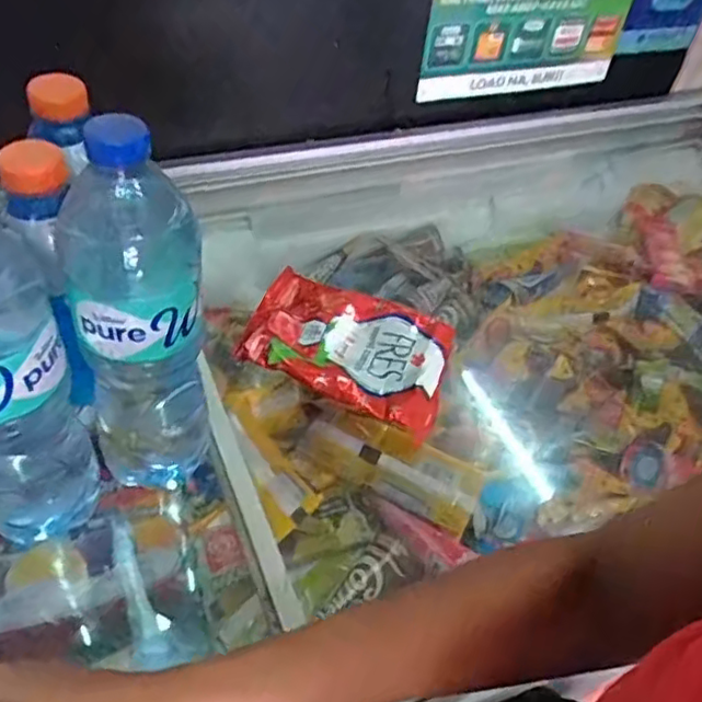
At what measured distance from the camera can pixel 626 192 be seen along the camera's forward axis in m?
1.080

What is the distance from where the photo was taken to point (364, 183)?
3.021 feet

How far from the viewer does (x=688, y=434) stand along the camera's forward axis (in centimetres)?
75.7

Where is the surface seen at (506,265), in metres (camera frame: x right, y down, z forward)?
(0.217, -0.119, 0.961)

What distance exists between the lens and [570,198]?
1.052 meters

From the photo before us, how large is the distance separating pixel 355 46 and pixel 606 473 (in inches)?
22.51

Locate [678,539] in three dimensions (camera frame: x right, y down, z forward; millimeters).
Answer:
(148, 85, 311)

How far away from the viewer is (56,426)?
1.462ft

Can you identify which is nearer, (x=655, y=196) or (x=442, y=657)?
(x=442, y=657)

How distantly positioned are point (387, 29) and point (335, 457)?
1.618 feet

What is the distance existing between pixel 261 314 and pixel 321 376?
0.108m

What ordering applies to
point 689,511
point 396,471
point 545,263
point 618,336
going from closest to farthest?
1. point 689,511
2. point 396,471
3. point 618,336
4. point 545,263

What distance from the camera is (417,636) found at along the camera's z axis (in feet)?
1.067

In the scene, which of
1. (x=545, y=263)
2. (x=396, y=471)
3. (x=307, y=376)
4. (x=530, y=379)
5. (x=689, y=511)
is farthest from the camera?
(x=545, y=263)

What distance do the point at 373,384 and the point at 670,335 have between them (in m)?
0.458

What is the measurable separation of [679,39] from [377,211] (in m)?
0.448

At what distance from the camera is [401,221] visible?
1006 millimetres

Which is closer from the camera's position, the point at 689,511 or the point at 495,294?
the point at 689,511

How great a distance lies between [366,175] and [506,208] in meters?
0.257

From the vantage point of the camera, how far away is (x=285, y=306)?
2.193 ft

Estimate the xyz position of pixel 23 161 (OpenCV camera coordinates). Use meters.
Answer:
(-0.205, -0.118, 0.431)

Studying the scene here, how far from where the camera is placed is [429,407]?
0.608m

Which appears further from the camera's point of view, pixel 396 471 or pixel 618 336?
pixel 618 336
